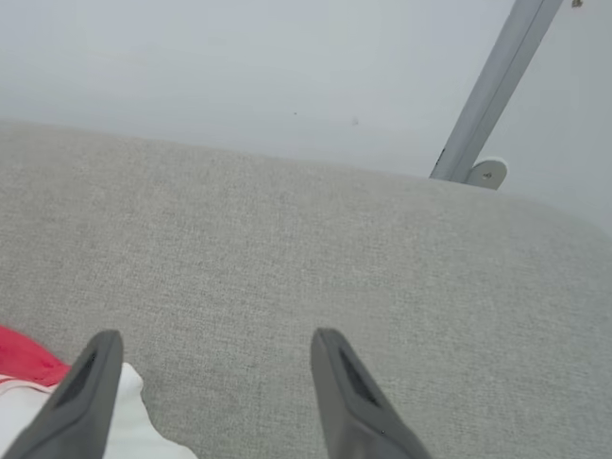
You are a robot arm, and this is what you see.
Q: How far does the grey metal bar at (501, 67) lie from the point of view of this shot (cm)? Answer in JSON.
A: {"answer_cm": 51}
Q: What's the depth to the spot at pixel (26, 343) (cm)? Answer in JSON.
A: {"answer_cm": 20}
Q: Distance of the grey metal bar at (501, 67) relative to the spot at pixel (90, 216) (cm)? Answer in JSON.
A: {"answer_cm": 42}
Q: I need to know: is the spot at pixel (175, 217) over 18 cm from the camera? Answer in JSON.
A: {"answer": true}
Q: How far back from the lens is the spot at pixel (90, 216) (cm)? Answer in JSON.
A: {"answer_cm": 29}
